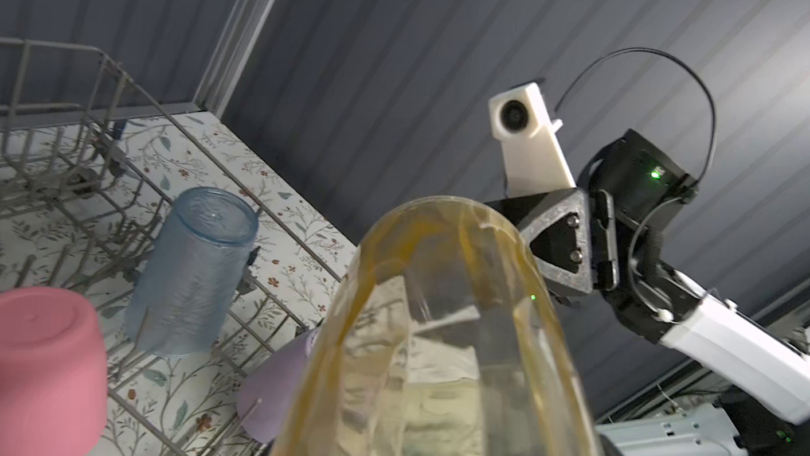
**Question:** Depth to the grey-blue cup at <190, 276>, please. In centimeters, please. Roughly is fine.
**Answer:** about 32 centimeters

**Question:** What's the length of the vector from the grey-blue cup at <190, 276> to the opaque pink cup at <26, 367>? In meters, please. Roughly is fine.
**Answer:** about 0.12 meters

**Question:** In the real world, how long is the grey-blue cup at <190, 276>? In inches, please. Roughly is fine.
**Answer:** about 6 inches

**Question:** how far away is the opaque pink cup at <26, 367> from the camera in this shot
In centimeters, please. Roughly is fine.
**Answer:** about 22 centimeters

